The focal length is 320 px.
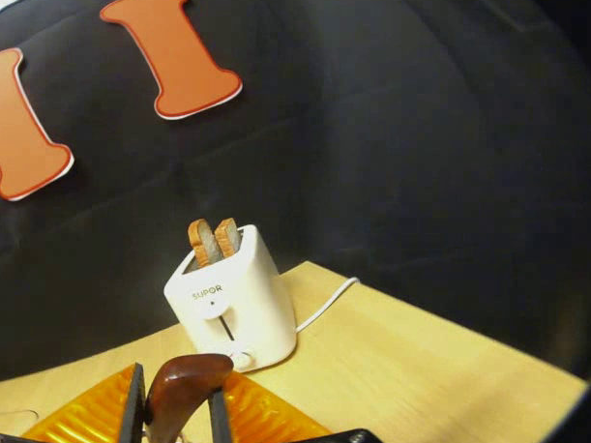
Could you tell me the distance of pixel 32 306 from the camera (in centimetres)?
39.8

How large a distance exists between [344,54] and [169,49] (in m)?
0.330

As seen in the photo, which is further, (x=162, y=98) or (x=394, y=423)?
(x=162, y=98)

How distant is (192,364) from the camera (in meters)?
0.105

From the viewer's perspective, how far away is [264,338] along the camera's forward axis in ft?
1.118

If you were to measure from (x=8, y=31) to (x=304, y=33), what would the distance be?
578 millimetres

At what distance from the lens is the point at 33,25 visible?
30.5 centimetres

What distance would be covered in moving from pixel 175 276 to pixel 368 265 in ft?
1.328

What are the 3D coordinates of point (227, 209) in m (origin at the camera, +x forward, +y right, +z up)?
(0.542, -0.120, 0.024)

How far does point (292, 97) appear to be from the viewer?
0.555m

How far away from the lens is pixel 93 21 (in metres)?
0.360

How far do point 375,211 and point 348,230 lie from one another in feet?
0.235

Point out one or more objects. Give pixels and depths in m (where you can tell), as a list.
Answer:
- table [421,400]
- wooden spoon [177,419]: 0.103 m

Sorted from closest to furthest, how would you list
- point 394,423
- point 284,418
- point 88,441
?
1. point 88,441
2. point 284,418
3. point 394,423

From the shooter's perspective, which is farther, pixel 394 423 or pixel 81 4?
pixel 81 4

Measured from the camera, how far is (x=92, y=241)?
0.438 metres

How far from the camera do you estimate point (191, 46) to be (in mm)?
449

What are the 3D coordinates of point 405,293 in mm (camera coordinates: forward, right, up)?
(624, 248, -163)
